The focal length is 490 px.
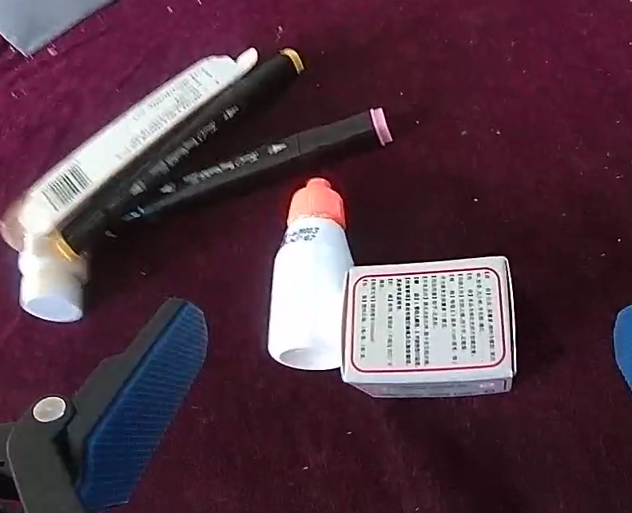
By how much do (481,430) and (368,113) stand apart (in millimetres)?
125

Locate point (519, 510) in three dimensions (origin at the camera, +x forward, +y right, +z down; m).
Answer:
(0.126, 0.056, 0.080)

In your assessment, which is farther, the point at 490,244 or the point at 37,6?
the point at 37,6

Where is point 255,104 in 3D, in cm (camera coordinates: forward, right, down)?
(22.5, -3.0, -7.1)

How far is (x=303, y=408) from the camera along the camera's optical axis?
0.544 ft

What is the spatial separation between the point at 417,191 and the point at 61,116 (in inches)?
10.35

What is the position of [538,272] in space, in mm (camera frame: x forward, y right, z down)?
(152, 73, 7)

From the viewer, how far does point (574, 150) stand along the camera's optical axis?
0.163 m

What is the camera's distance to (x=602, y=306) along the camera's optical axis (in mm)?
139

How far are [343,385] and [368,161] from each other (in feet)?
0.292

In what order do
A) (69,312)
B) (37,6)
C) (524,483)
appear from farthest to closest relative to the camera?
(37,6) → (69,312) → (524,483)

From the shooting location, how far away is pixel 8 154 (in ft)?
1.039

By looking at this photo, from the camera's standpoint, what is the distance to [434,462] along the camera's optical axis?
142 mm

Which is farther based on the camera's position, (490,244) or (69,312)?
(69,312)

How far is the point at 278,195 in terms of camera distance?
206 millimetres

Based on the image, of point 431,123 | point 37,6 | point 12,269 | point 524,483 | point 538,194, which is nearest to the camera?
point 524,483

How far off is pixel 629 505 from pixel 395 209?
13.3 cm

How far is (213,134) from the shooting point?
216 mm

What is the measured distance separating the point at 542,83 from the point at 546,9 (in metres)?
0.048

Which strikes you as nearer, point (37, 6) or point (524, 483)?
point (524, 483)

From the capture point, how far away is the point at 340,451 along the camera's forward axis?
0.155 m

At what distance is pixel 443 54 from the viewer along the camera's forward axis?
204 millimetres

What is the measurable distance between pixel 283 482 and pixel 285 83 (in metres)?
0.175
